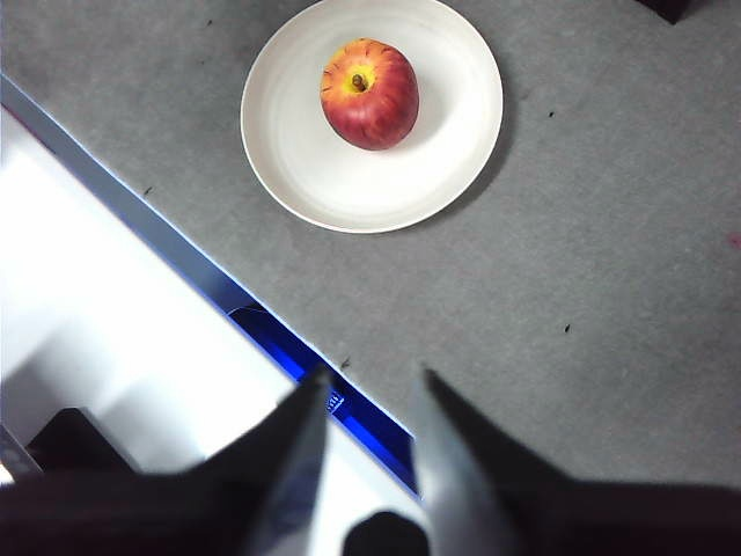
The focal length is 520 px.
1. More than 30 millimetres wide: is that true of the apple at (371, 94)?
Yep.
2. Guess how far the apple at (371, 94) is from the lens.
The depth is 358 millimetres.
